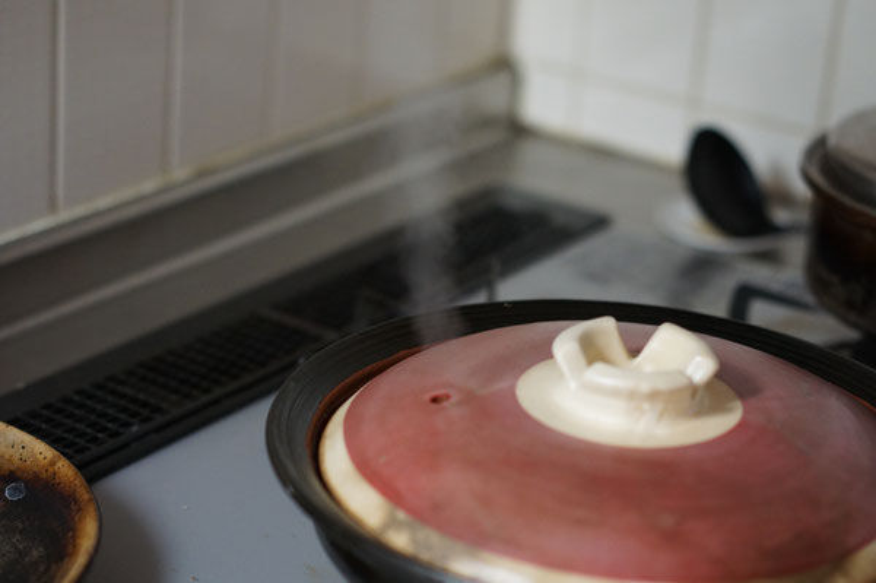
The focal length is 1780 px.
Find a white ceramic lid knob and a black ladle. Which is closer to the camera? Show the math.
White ceramic lid knob: at (631, 387), depth: about 73.0 cm
Black ladle: at (726, 186), depth: about 116.3 cm
Depths: 73.0 < 116.3
Closer: white ceramic lid knob
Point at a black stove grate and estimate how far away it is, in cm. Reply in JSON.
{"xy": [164, 387], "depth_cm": 95.6}
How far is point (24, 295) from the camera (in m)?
0.987
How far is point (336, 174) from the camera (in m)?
1.184
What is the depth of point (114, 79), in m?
1.003
